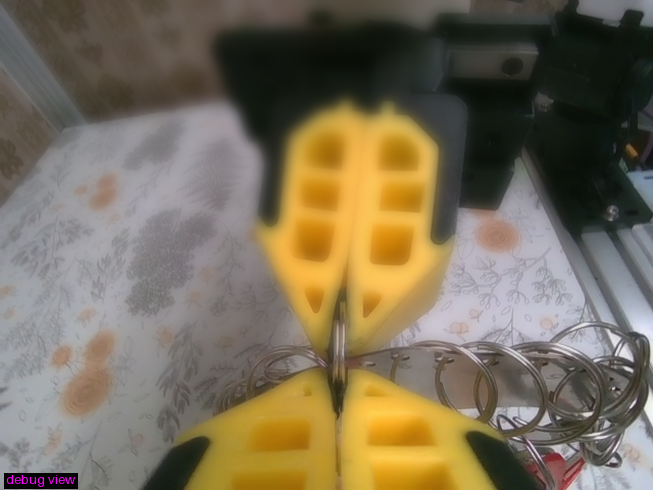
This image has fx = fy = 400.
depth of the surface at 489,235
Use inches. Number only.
14.9
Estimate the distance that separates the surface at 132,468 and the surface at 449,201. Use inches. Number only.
12.8
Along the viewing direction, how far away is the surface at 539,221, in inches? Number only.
14.9
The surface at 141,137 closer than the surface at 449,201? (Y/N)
N.
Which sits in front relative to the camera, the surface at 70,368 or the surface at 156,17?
surface at 70,368
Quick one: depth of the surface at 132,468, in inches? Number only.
11.8
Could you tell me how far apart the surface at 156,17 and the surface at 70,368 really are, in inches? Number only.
20.8
